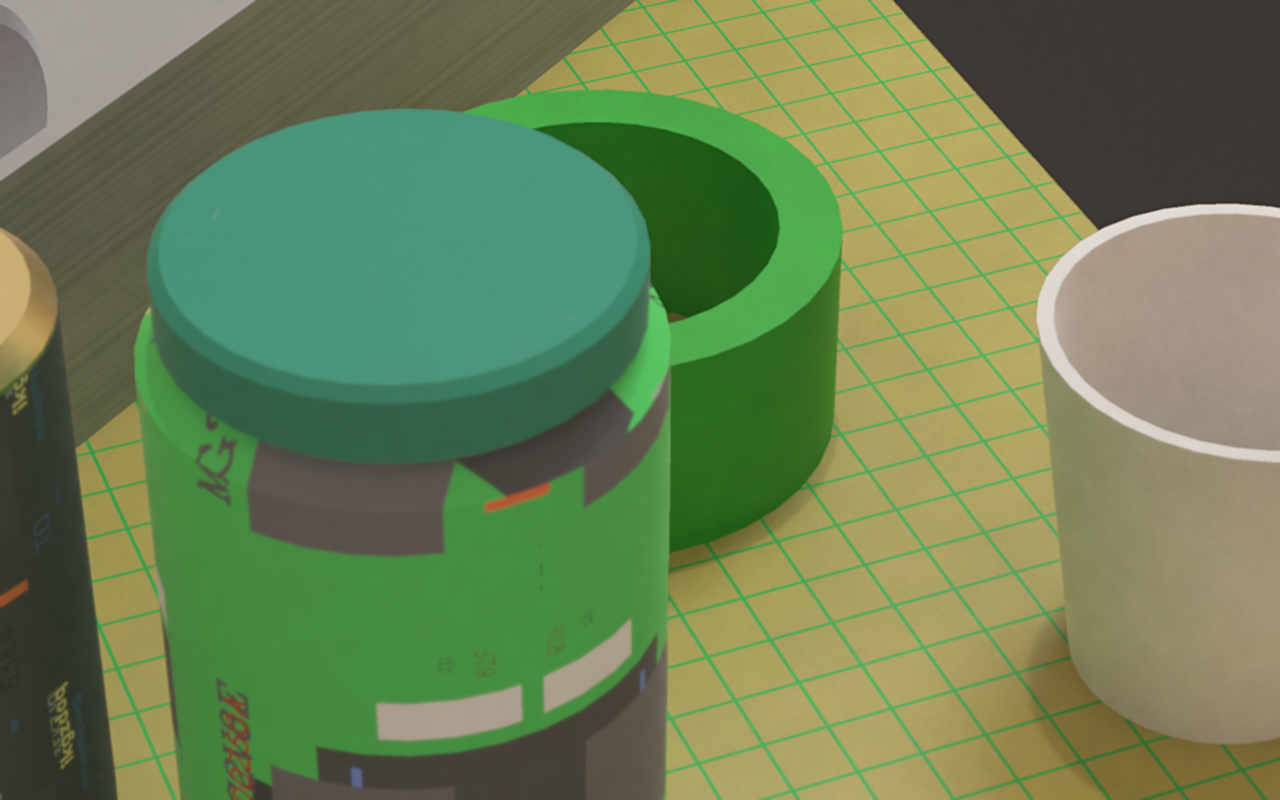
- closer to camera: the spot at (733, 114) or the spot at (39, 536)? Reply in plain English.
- Between the spot at (733, 114) and the spot at (39, 536), the lens is nearest to the spot at (39, 536).
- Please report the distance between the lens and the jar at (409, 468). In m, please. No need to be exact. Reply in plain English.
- In this image, the depth of the jar at (409, 468) is roughly 0.53 m.
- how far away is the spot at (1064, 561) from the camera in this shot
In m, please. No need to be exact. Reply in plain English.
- Measured from the camera, the spot at (1064, 561) is 0.67 m away.
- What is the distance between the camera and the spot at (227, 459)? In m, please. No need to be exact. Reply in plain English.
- The distance from the camera to the spot at (227, 459) is 0.53 m.
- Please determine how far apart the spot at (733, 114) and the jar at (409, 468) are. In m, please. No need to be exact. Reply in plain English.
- The 3D distance between the spot at (733, 114) and the jar at (409, 468) comes to 0.25 m.
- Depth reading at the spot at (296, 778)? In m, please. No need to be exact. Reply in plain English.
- The range from the camera to the spot at (296, 778) is 0.56 m.
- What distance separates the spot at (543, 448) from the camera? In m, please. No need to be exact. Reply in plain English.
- Looking through the camera, the spot at (543, 448) is about 0.53 m away.
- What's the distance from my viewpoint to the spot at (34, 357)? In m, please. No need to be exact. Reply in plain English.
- In camera coordinates, the spot at (34, 357) has a depth of 0.57 m.
